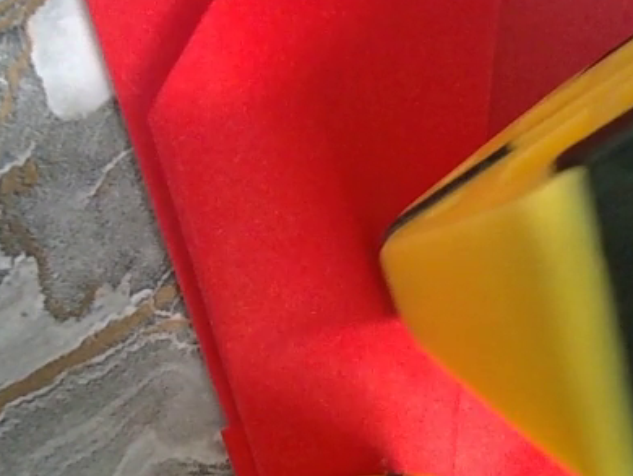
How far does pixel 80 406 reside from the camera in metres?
0.079

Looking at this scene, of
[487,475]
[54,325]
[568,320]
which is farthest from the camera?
[487,475]

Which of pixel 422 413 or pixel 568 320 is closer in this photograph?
pixel 568 320

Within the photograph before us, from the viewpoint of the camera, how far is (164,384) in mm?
82

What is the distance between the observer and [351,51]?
89mm

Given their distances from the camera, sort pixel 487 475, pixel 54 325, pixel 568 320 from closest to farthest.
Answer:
pixel 568 320 → pixel 54 325 → pixel 487 475

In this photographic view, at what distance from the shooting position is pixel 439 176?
95 mm

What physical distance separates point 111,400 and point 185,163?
0.031 m

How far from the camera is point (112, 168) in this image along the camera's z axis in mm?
80

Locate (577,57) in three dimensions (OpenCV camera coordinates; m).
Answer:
(0.044, -0.031, 0.105)

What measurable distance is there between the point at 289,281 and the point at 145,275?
0.018 m

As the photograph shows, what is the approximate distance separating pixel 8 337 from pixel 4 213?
14mm

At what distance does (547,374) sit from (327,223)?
0.125 feet

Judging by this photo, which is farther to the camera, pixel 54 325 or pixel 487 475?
pixel 487 475

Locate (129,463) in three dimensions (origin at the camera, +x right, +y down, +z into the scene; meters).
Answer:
(-0.023, 0.028, 0.080)

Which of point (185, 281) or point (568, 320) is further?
point (185, 281)

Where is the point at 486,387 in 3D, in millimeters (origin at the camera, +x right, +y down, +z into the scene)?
(20, 17, 71)

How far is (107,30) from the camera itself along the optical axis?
0.260 ft

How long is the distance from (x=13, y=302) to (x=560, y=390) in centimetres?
6.1

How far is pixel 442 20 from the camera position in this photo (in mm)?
95

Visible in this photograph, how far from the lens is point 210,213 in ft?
0.269

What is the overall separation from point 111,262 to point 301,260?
23 mm

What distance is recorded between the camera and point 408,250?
76 millimetres
